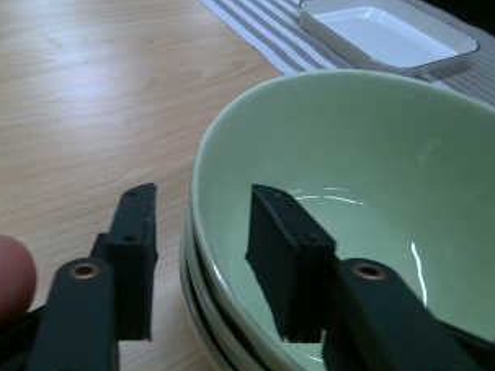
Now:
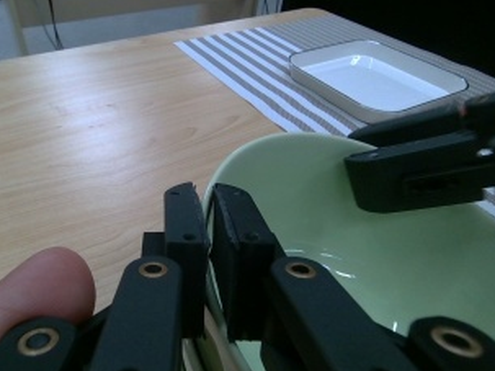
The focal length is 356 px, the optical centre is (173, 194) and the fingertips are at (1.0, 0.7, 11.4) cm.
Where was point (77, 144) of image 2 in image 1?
[73, 80]
